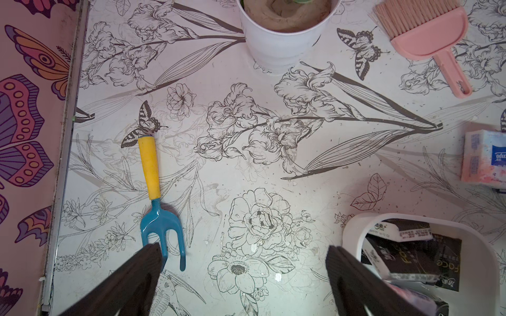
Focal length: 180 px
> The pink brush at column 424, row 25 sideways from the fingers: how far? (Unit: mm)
Right by 300mm.
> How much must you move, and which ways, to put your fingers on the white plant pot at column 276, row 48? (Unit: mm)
Right by 39mm; up by 100mm; forward by 202mm.
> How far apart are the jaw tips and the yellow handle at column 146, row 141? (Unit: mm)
~277mm.
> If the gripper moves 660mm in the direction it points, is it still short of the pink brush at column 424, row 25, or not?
No.
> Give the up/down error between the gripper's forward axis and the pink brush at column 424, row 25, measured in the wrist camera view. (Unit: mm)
Up by 136mm.
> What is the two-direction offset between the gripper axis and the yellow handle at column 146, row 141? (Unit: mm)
Left by 169mm; down by 28mm.
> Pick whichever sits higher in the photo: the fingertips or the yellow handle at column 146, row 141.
The yellow handle at column 146, row 141.
